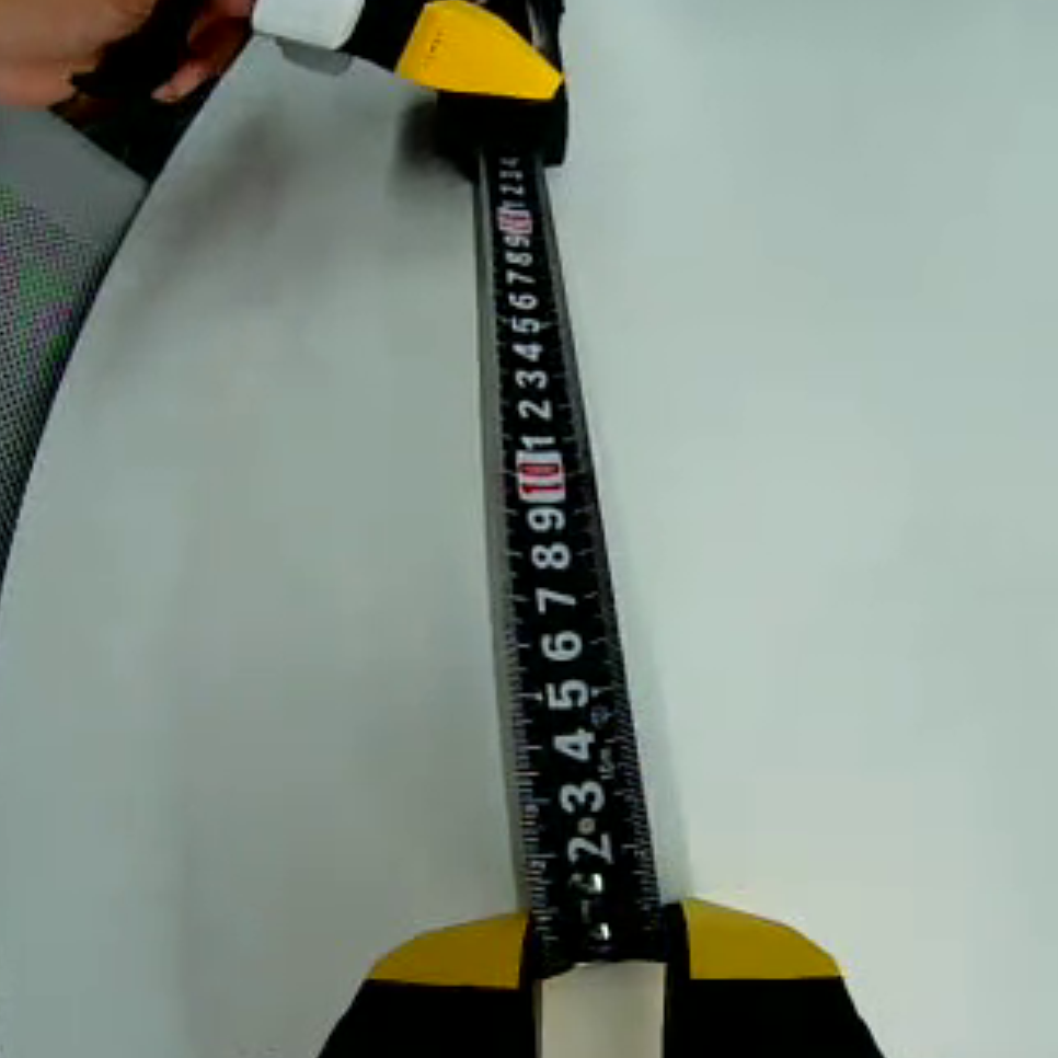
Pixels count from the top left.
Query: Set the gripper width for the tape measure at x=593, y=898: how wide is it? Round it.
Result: roughly 2cm
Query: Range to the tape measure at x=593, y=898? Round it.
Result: roughly 11cm
